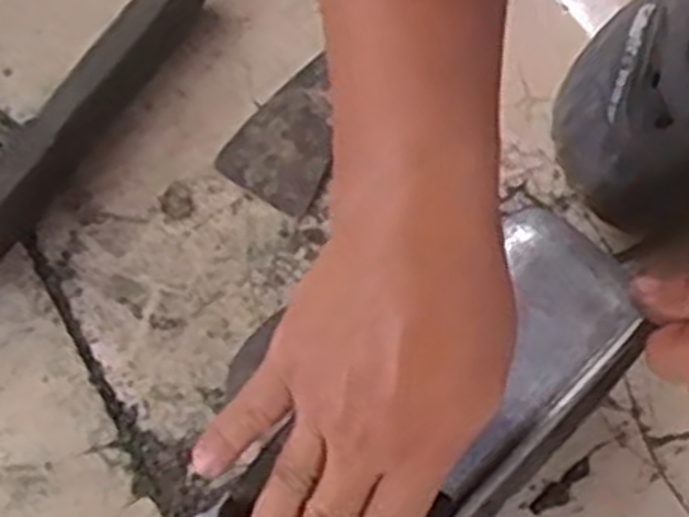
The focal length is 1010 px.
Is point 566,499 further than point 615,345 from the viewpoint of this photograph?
Yes

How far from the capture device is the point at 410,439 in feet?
1.17

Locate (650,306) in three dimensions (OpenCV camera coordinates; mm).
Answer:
(126, 20, 403)

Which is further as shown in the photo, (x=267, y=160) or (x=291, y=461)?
(x=267, y=160)

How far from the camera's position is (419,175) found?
324 millimetres

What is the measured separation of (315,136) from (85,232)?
0.443 feet

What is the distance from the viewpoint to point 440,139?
12.68 inches

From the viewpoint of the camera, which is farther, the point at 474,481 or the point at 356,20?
the point at 474,481

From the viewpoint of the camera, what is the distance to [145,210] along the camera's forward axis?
22.64 inches

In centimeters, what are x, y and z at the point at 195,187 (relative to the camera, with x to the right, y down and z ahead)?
(-8.1, -3.9, 57.6)

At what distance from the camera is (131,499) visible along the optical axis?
1.731 feet

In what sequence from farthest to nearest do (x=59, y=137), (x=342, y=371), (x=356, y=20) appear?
(x=59, y=137) > (x=342, y=371) > (x=356, y=20)

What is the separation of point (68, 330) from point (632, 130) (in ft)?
1.04

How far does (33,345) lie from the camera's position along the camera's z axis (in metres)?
0.56

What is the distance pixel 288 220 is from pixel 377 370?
8.96 inches

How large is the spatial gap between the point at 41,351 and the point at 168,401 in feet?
0.23

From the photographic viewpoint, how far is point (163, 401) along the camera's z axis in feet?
1.78

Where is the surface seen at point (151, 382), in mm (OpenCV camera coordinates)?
(-100, 65, 546)

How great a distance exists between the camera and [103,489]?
53.0 centimetres

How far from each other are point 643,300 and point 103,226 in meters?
0.30

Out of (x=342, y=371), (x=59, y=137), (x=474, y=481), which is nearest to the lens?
(x=342, y=371)

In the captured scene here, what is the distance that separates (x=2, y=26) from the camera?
618 mm

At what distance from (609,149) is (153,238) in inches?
9.87
